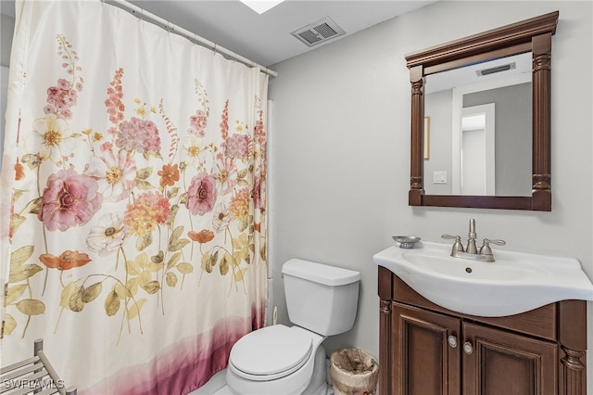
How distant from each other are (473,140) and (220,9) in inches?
58.6

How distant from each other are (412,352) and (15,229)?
5.53 feet

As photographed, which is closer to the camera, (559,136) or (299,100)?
(559,136)

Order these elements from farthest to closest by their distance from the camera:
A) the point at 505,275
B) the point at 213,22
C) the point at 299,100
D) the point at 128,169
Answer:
the point at 299,100, the point at 213,22, the point at 128,169, the point at 505,275

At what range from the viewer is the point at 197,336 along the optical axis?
69.0 inches

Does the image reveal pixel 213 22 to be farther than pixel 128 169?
Yes

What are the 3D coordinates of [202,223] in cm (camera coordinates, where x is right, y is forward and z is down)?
(-57, 179, 16)

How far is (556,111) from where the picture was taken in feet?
4.08

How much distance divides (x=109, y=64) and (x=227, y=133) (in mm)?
711

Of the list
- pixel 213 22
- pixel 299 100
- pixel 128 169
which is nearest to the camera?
pixel 128 169

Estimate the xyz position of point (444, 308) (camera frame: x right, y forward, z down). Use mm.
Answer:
(587, 1170, 440)

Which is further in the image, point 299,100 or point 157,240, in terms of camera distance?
point 299,100

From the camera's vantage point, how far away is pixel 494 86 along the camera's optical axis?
1405mm

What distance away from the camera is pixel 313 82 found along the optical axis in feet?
6.64

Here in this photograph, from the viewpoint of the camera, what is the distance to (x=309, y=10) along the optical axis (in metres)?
1.60

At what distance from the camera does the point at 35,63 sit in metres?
1.19

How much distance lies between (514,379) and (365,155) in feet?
3.98

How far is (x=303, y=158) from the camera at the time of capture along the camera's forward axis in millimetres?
2088

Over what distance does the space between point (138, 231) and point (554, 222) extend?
191cm

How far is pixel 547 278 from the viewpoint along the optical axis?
1012 millimetres

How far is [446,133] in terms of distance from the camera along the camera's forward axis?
1.54m

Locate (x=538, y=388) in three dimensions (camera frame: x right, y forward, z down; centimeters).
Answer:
(81, 99, 64)

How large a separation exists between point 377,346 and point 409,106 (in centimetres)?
139
